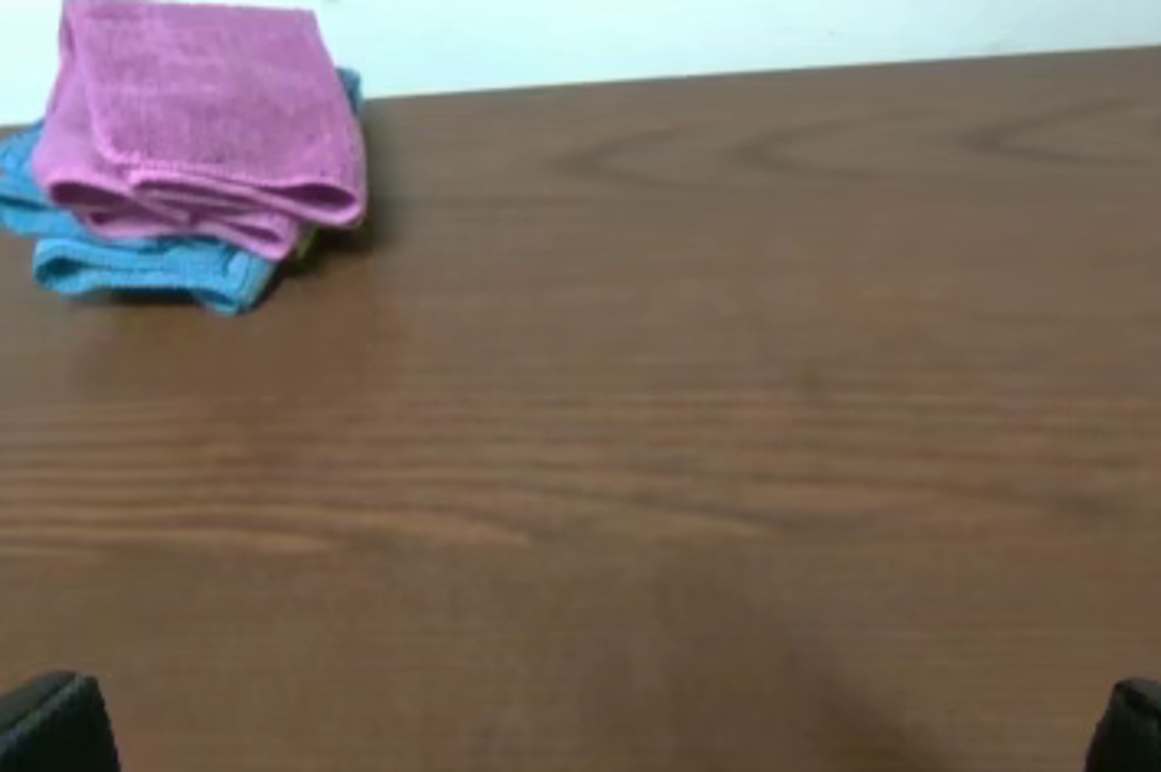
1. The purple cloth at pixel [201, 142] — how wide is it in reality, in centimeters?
12.2 cm
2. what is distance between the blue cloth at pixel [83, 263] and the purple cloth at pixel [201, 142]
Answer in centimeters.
7.4 cm
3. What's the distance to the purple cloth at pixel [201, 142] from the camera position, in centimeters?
41.8 cm
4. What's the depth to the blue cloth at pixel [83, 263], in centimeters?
43.5 cm
